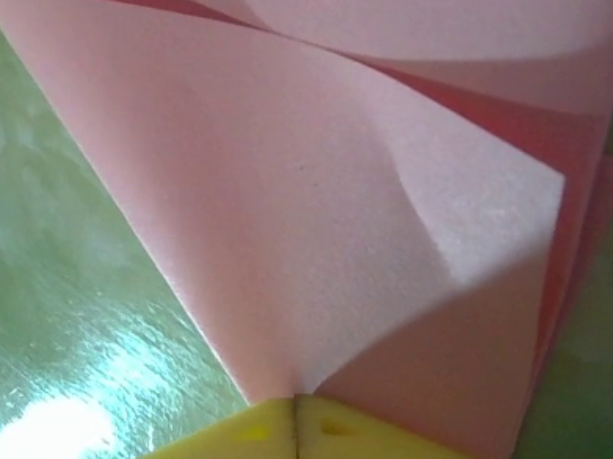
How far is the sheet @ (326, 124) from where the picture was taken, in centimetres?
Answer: 7.1 cm
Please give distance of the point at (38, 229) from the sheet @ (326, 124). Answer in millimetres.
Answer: 85 mm
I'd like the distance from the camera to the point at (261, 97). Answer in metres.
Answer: 0.076 m
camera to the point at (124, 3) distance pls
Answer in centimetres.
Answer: 8.4 cm
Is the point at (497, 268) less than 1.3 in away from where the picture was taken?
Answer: nope
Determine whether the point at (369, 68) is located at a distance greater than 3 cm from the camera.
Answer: yep
